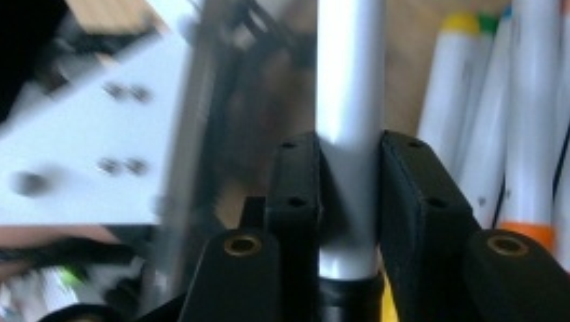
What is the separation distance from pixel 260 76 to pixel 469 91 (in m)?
0.09

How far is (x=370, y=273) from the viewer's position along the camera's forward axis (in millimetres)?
101

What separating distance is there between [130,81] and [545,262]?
0.388 ft

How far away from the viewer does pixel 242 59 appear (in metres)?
0.20

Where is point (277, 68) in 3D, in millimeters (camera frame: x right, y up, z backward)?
(-3, 42, -212)

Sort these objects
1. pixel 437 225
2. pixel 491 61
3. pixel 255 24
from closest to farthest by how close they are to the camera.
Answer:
pixel 437 225, pixel 491 61, pixel 255 24

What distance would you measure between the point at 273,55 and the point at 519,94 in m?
0.10

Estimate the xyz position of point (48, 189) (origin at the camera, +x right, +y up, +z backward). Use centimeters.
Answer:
(-6.6, -0.8, -13.4)

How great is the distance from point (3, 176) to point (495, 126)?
0.16 meters

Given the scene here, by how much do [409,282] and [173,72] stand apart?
0.10m

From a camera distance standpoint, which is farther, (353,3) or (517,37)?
(517,37)

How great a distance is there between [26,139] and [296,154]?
8.3cm

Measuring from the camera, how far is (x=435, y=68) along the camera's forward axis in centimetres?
17.5

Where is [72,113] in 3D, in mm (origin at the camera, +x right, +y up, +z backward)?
(-61, 14, -137)

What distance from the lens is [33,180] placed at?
13.3cm

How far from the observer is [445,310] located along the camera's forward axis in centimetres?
7.7

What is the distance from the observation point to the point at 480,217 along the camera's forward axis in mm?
162

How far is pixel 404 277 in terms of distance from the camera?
0.265ft

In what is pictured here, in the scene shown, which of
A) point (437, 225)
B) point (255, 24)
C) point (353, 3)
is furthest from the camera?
point (255, 24)

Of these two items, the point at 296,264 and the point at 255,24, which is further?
the point at 255,24

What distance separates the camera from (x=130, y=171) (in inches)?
5.48

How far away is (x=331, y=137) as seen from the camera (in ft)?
0.33

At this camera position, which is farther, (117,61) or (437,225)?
(117,61)
